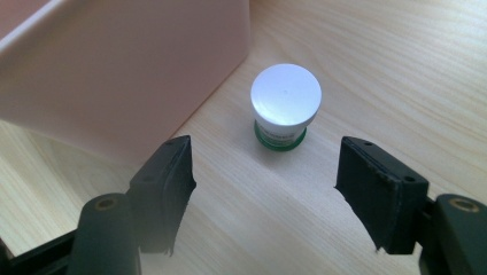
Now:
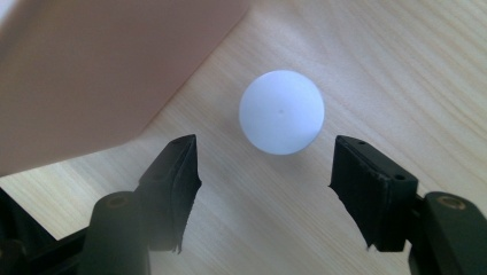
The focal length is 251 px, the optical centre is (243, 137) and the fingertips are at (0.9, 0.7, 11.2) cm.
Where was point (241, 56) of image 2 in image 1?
[246, 87]
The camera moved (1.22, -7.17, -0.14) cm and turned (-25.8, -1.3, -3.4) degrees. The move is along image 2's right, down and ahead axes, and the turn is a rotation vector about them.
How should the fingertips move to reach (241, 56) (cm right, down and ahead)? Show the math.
Same point in image 1: (246, 87)
Lens distortion: small
With the camera's turn undone = (246, 87) rotated by (25.8, 1.3, 3.4) degrees = (261, -52)
Shift in y = -52 - 56 = -108 px
Pixels from centre = -52 - 137 = -189 px
Depth = (focal length * move down - pixels from centre * move ahead) / shift = (251 * (-7.17) - (-189) * (-0.14)) / (-108) = (-1799.67 - 26.46) / (-108) = -1826.13 / (-108) = 16.9 cm
Right of the camera = (x - centre x) * depth / focal length = (241 - 243) * 16.9 / 251 = -0.1 cm
Down from the camera = (y - centre y) * depth / focal length = (56 - 137) * 16.9 / 251 = -5.5 cm
From the fingertips = (right, down, depth) - fingertips = (-0.1, -5.5, 16.9) - (0.9, 0.7, 11.2) = (-1.0, -6.2, 5.7) cm
If I closed now, would that point be between the fingertips? no
